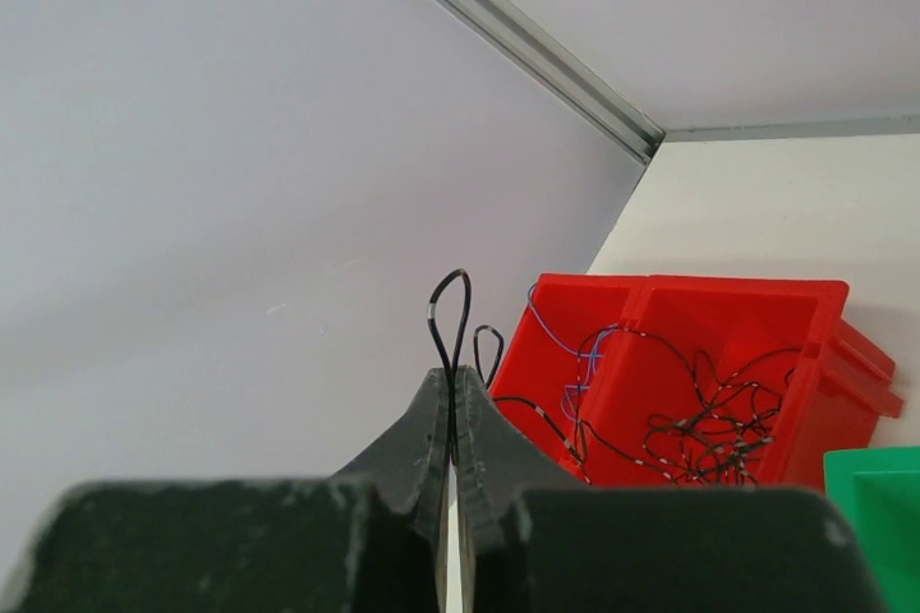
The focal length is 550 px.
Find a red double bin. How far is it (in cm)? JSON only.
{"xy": [764, 326], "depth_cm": 30.4}
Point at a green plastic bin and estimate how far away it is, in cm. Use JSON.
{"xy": [915, 494], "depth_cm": 19.6}
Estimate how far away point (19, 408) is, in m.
0.45
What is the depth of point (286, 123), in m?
0.48
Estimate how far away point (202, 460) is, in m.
0.51
